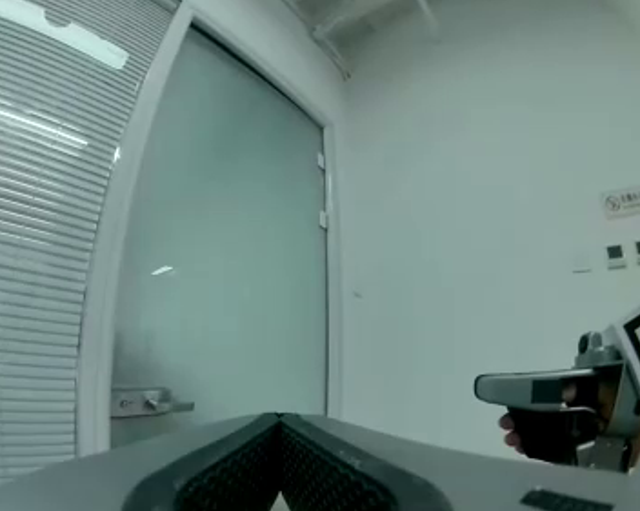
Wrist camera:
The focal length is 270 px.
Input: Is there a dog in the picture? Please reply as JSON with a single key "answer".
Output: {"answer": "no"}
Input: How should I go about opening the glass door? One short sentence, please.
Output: Grip the metal lever near its lower left edge, turn it gently, and move the door slowly.
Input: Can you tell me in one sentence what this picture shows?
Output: It shows a frosted glass door in a white frame beside a plain pale wall, with slatted blinds on the left and a hand holding a device at the lower right.
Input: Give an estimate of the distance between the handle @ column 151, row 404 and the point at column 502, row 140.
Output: Approximately 68.1 inches.
